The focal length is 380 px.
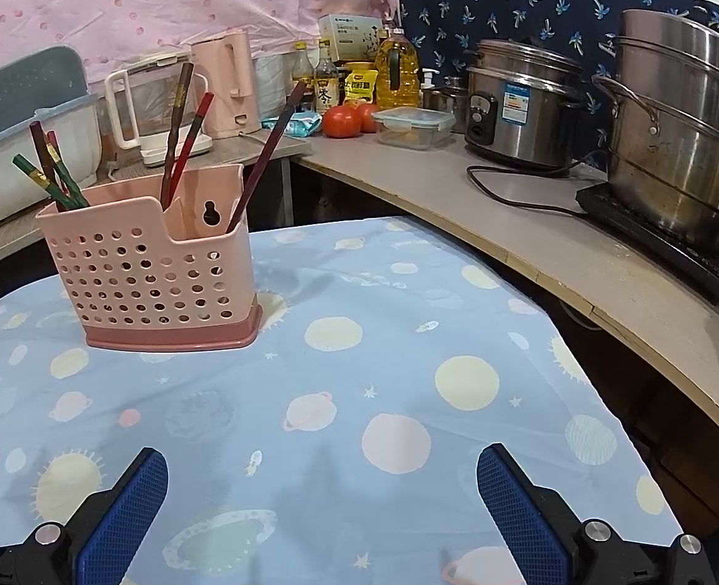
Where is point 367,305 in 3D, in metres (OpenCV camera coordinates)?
(0.008, 0.013, 0.373)

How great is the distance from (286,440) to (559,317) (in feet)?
1.070

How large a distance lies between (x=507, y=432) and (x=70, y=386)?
1.227ft

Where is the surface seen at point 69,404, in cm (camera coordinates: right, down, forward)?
(-25.0, 8.9, 25.3)

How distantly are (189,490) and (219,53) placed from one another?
0.813 meters

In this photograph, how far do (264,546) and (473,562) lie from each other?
0.124 m

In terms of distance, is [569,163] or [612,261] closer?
[612,261]

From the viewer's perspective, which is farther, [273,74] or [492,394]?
[273,74]

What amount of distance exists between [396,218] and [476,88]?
378 mm

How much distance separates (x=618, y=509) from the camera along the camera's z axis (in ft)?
0.637

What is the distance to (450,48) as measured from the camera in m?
1.005

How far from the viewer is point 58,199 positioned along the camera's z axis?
230 millimetres

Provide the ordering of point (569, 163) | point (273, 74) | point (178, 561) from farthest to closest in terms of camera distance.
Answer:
point (273, 74) → point (569, 163) → point (178, 561)

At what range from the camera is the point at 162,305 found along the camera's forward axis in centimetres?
30.0

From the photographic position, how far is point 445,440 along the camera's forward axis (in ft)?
0.816

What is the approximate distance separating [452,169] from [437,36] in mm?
696

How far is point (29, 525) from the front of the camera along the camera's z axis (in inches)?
6.16

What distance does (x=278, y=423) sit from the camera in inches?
10.14

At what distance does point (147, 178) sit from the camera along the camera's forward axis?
0.293 meters

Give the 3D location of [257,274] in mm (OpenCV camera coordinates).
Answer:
(-112, -22, 416)

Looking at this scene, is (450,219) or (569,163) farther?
(569,163)

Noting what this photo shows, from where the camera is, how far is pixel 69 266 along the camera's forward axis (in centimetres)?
27.1

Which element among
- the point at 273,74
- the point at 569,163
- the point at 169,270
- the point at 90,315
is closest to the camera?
the point at 169,270
